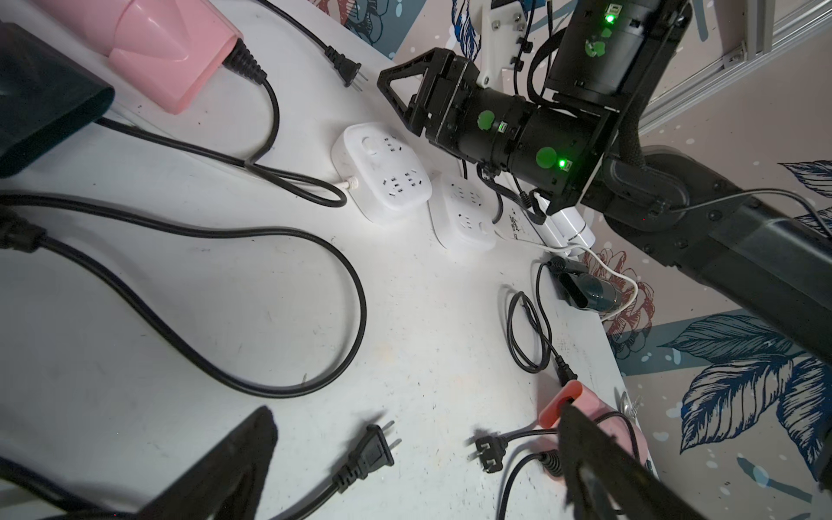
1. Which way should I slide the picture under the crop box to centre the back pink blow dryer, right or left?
right
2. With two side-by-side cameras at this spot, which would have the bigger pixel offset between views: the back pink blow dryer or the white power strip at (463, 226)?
the back pink blow dryer
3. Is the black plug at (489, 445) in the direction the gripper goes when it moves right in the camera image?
yes
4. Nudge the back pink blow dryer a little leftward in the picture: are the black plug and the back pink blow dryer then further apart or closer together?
further apart
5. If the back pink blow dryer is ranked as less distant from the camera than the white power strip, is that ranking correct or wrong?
correct
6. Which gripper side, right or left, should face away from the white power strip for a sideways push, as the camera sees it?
left
